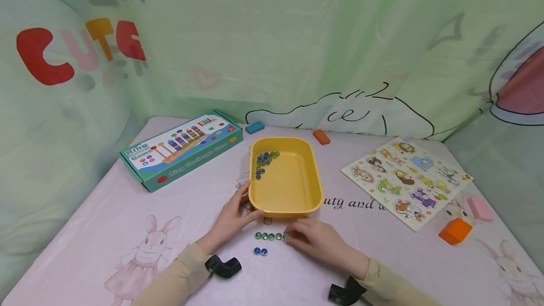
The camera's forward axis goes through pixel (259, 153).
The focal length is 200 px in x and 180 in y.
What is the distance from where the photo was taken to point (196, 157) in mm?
549

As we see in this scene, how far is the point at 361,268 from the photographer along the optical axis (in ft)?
1.110

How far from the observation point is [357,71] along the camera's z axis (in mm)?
483

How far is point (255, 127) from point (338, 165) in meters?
0.290

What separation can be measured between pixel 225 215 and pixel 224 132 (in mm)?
285

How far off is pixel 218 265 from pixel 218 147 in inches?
13.08

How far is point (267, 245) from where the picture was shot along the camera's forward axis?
0.424m

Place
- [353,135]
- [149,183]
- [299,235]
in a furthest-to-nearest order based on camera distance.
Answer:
[353,135], [149,183], [299,235]

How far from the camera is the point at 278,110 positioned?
0.636m

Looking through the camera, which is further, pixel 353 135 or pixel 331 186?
pixel 353 135

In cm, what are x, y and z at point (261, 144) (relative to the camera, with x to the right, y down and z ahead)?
(0.5, -2.8, 58.0)

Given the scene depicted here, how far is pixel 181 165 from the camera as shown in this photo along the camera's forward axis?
0.528m

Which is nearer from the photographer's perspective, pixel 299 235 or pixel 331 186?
pixel 299 235

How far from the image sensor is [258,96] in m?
0.602

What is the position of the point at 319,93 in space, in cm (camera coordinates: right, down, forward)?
(16.7, -18.4, 56.3)

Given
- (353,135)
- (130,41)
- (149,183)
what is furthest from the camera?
(353,135)

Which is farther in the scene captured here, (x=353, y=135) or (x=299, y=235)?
(x=353, y=135)

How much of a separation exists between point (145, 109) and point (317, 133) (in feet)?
1.864

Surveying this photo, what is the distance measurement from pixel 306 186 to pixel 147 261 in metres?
0.389

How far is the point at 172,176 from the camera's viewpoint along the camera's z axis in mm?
524

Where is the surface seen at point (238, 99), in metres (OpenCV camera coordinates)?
(-0.065, -0.185, 0.622)

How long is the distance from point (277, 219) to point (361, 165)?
0.998ft

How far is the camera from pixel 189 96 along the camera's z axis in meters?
0.643
